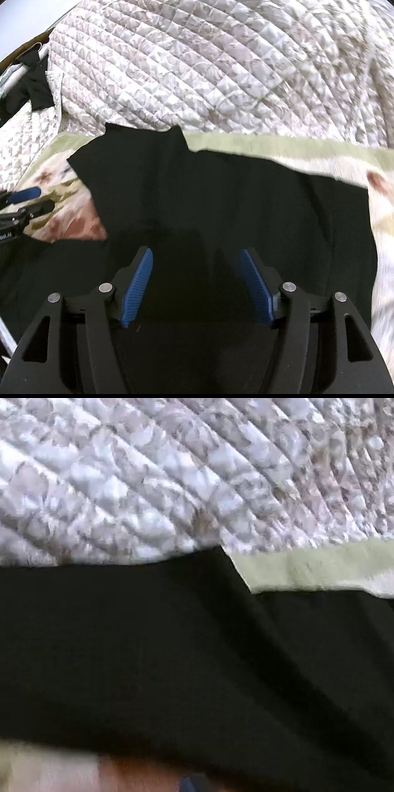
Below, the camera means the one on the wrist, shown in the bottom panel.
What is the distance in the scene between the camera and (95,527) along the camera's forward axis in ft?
1.141

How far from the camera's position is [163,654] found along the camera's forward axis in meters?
0.231

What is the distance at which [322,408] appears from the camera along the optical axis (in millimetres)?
371

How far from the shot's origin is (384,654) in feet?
0.944

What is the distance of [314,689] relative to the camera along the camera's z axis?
0.760ft

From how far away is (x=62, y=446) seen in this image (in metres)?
0.314

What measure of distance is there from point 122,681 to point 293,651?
4.72 inches

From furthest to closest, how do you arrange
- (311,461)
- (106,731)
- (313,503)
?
(313,503) → (311,461) → (106,731)

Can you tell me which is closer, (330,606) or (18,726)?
(18,726)

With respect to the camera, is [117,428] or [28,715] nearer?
[28,715]

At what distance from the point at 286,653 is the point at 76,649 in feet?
0.447

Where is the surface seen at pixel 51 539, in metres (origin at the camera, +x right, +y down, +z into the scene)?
(-0.130, -0.054, 0.331)

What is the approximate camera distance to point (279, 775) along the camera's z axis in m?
0.180

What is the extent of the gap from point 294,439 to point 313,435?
2.5 centimetres

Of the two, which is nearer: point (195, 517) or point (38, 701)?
point (38, 701)

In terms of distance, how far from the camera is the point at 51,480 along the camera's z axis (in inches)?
12.41

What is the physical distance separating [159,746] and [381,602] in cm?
27.2

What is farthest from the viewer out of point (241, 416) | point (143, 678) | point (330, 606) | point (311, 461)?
point (311, 461)

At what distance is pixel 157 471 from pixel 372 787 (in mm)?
317

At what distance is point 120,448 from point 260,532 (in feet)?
0.626

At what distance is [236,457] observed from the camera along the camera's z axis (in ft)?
1.252

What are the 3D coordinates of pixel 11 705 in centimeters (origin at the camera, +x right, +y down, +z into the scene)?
(-10.5, 6.2, 19.2)

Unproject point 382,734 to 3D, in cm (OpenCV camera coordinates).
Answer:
(12.9, 8.1, 22.2)
